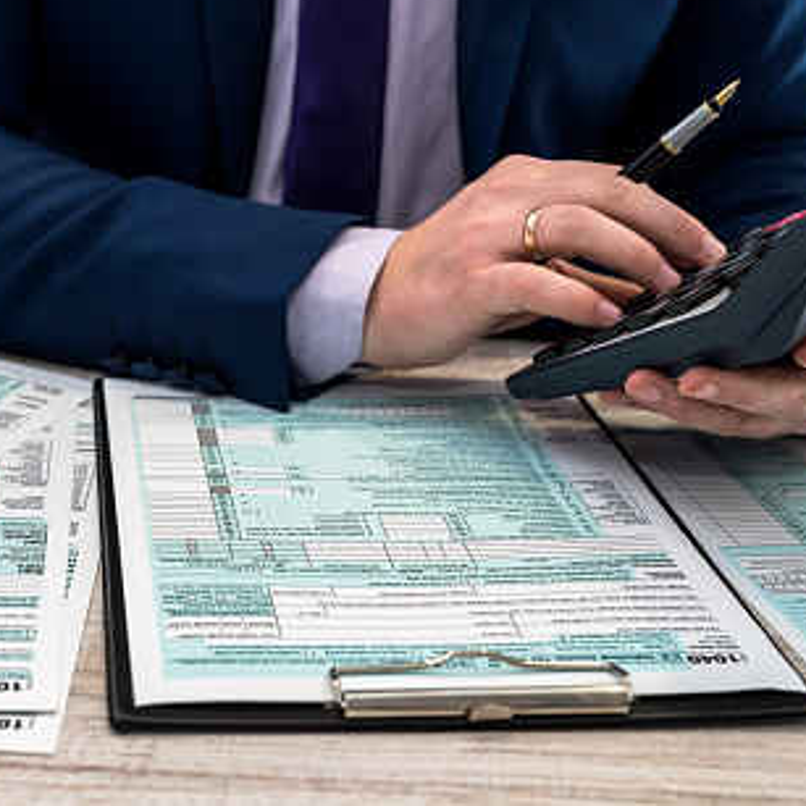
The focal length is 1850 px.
Where along the depth axis is the clipboard metal clip @ (x=479, y=694), counting from the camera, in centimeters?
58.0cm.
Where along the depth axis is the black clipboard, counting from the camera, in centimeters?
57.7cm.
Where along the depth axis is the printed tax form @ (x=403, y=547), counting from the camera, in centimeters?
65.5cm.
Where along the depth axis is the surface at (x=143, y=571), counting from the camera, in centimeters?
63.9cm.
Where along the depth axis is the white shirt cuff, counting from the camera, in centimeters?
79.2cm.
